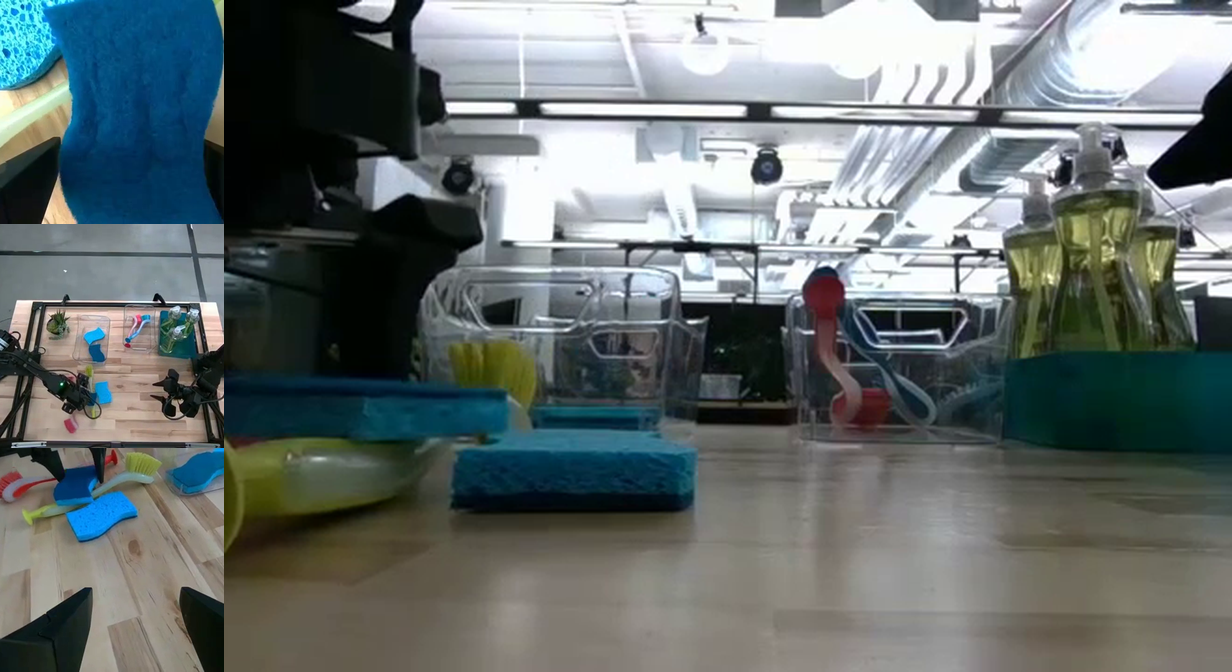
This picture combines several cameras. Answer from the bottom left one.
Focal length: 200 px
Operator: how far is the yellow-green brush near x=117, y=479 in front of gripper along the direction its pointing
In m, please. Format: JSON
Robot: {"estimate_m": 0.296}
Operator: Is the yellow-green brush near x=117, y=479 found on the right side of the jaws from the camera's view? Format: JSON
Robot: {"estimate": false}
